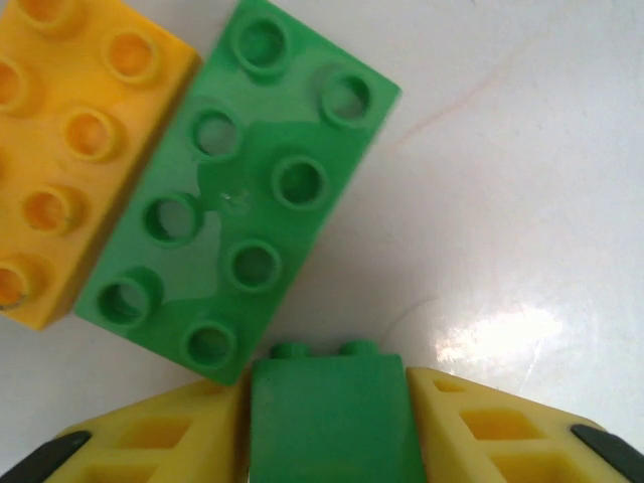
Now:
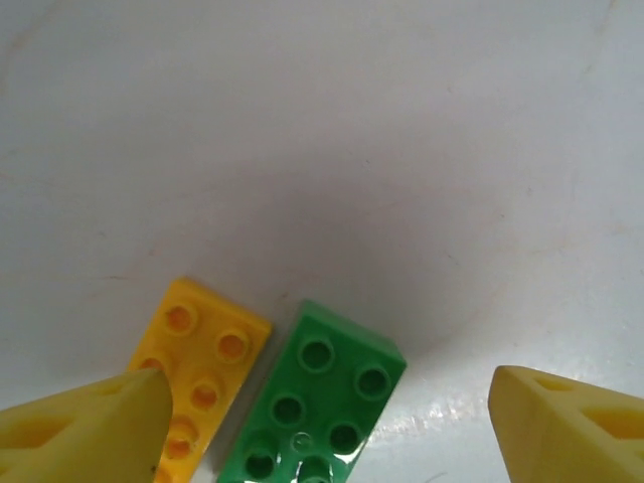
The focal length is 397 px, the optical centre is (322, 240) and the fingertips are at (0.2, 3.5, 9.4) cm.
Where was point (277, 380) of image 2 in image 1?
[198, 86]
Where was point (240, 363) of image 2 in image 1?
[147, 86]
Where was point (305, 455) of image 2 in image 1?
[241, 213]
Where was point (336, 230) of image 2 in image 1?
out of view
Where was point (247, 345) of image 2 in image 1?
[157, 56]
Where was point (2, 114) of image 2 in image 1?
out of view
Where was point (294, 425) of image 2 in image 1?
[224, 157]
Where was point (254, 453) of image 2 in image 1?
[162, 195]
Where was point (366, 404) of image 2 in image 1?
[340, 130]
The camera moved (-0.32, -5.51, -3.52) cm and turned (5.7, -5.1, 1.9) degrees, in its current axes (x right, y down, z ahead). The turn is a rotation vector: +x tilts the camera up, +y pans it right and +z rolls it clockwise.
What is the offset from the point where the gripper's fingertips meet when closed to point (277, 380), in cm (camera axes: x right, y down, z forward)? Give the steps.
In image 1: (198, 86)
Lens distortion: small
Corrected for the turn = (198, 86) rotated by (-5.7, 5.1, -1.9) degrees = (235, 136)
Disparity in y = 136 - 380 = -244 px
Pixels from centre = 136 - 240 = -104 px
Depth = (focal length * move down - pixels from centre * move ahead) / disparity = (397 * (-5.51) - (-104) * (-3.52)) / (-244) = (-2187.47 - 366.08) / (-244) = -2553.55 / (-244) = 10.5 cm
Right of the camera = (x - centre x) * depth / focal length = (277 - 322) * 10.5 / 397 = -1.2 cm
Down from the camera = (y - centre y) * depth / focal length = (380 - 240) * 10.5 / 397 = 3.7 cm
From the fingertips = (right, down, depth) - fingertips = (-1.2, 3.7, 10.5) - (0.2, 3.5, 9.4) = (-1.4, 0.2, 1.1) cm
Is that point where the fingertips would close? maybe
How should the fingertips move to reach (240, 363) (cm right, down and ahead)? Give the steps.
In image 1: (147, 86)
Lens distortion: small
Corrected for the turn = (147, 86) rotated by (-5.7, 5.1, -1.9) degrees = (188, 139)
Disparity in y = 139 - 363 = -224 px
Pixels from centre = 139 - 240 = -101 px
Depth = (focal length * move down - pixels from centre * move ahead) / disparity = (397 * (-5.51) - (-101) * (-3.52)) / (-224) = (-2187.47 - 355.52) / (-224) = -2542.99 / (-224) = 11.4 cm
Right of the camera = (x - centre x) * depth / focal length = (240 - 322) * 11.4 / 397 = -2.4 cm
Down from the camera = (y - centre y) * depth / focal length = (363 - 240) * 11.4 / 397 = 3.5 cm
From the fingertips = (right, down, depth) - fingertips = (-2.4, 3.5, 11.4) - (0.2, 3.5, 9.4) = (-2.6, 0.0, 2.0) cm
Is that point where the fingertips would close? no
